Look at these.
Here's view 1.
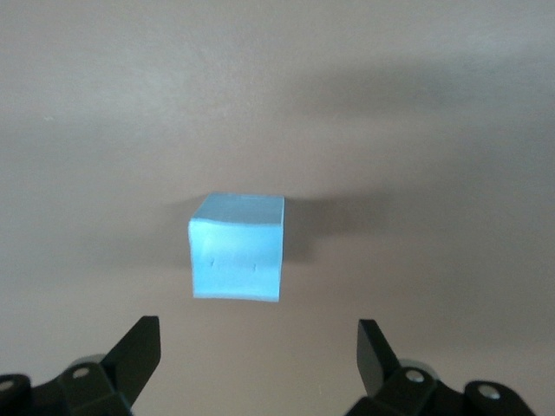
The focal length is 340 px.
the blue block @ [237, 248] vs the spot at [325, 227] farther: The spot at [325, 227]
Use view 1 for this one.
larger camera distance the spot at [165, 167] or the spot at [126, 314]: The spot at [126, 314]
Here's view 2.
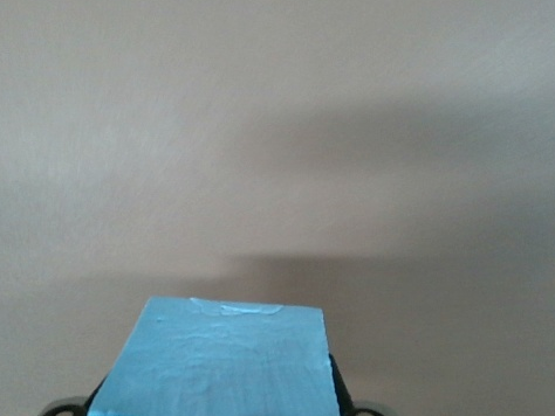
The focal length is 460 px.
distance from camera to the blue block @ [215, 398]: 11.8 cm
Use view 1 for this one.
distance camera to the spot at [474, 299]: 29.0 cm
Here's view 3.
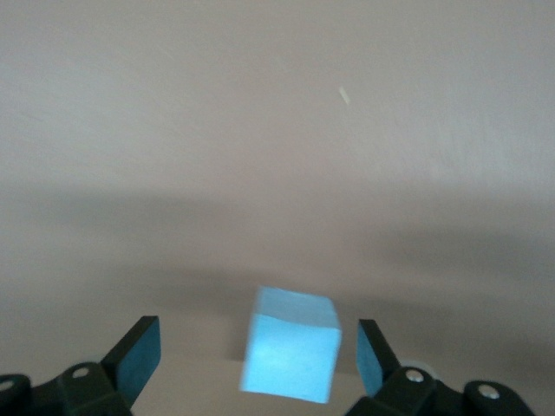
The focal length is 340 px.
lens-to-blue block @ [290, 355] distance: 19.7 cm
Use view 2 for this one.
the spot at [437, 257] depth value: 22.2 cm
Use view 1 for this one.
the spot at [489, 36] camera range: 22.3 cm
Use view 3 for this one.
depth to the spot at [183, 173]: 27.2 cm
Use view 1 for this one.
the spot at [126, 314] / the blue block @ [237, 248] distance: 15.9 cm
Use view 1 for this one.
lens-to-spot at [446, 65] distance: 23.0 cm
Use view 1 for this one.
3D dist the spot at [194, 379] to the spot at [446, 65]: 34.7 cm
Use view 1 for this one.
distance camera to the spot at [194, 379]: 32.9 cm
